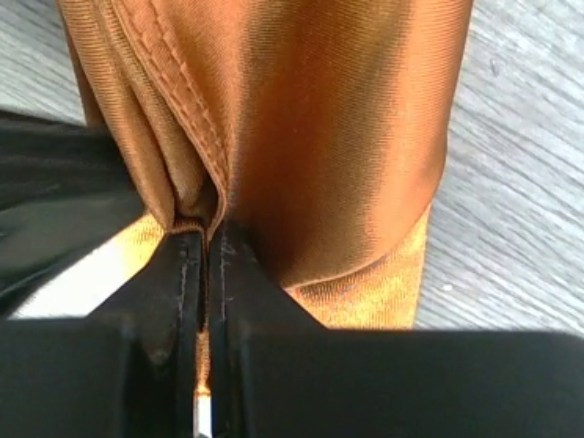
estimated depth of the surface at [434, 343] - 1.4 in
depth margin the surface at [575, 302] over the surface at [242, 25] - 1.8 in
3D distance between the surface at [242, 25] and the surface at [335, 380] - 3.4 in
